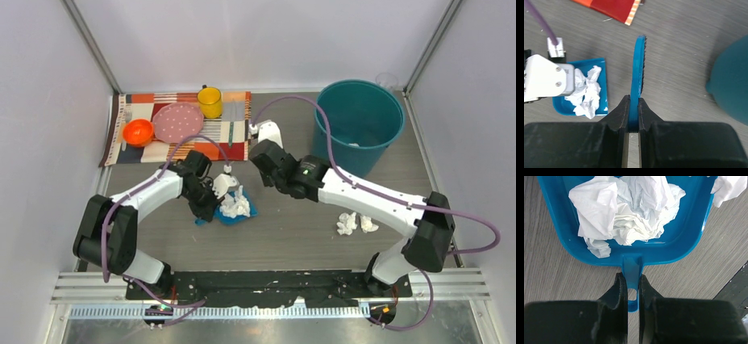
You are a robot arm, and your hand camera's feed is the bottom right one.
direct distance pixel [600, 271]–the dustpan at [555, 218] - 3.0 inches
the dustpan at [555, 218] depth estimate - 3.8 inches
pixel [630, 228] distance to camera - 3.9 inches
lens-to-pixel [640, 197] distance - 3.6 inches
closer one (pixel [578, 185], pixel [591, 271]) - pixel [578, 185]
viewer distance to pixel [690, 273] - 7.4 inches
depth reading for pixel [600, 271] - 6.3 inches
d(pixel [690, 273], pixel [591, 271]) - 5.1 inches
